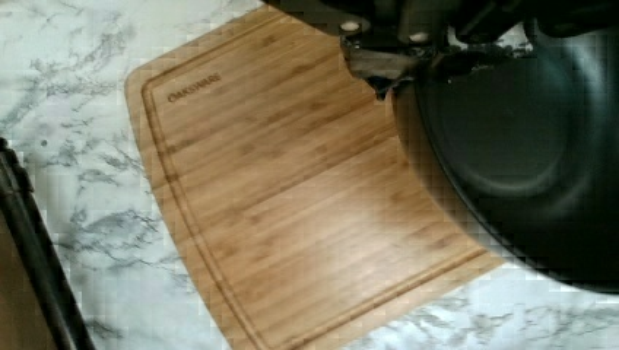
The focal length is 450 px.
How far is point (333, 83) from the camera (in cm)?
39.5
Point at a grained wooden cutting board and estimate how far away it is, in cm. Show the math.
Location: (321, 245)
Edges: (220, 28), (375, 326)
Apparent span = sqrt((375 - 220)**2 + (326 - 28)**2) = 336 px
True span ~ 29.2 cm
Depth = focal length * true span / apparent span = 450 * 29.2 / 336 = 39.1 cm
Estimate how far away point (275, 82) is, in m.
0.40
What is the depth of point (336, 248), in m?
0.38
